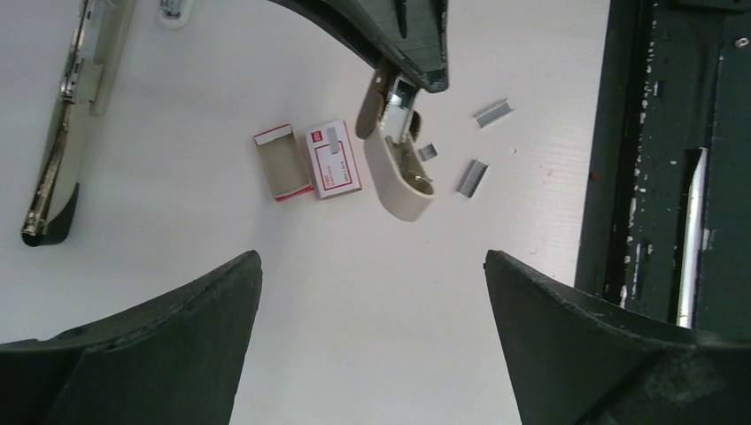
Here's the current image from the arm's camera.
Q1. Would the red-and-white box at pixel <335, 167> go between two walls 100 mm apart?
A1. yes

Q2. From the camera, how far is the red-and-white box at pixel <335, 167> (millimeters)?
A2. approximately 353 mm

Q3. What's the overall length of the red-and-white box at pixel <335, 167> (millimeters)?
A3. approximately 69 mm

